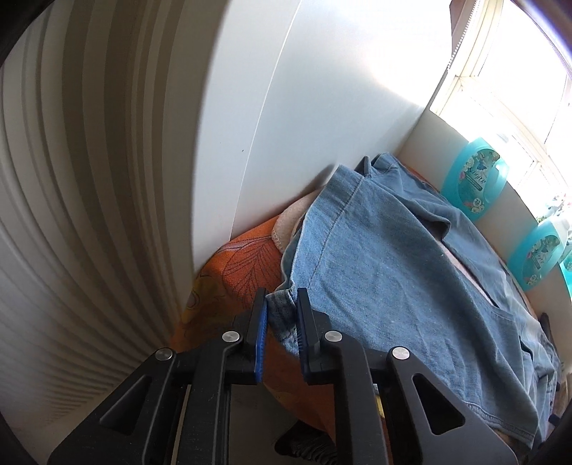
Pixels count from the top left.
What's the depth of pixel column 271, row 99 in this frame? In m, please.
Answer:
0.103
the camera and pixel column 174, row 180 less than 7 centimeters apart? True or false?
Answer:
False.
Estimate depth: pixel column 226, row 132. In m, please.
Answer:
0.099
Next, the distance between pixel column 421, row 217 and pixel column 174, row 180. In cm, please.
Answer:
32.1
